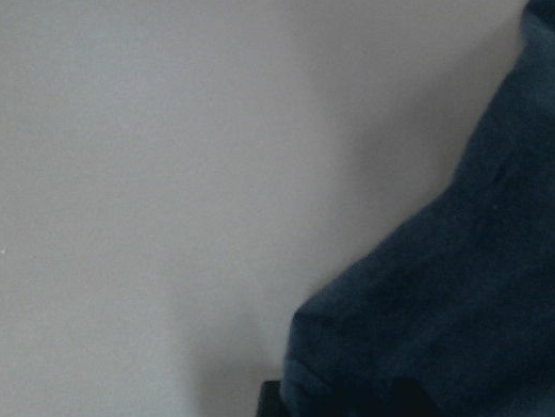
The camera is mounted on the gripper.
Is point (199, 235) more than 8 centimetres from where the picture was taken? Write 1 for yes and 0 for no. 1
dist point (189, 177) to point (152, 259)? About 3.1 centimetres.
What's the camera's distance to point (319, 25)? About 19.0 centimetres.
